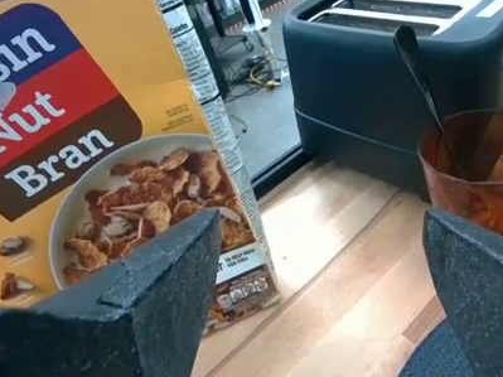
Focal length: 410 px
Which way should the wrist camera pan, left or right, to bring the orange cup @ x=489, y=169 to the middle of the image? right
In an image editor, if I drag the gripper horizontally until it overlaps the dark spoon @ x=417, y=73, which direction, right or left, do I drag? right
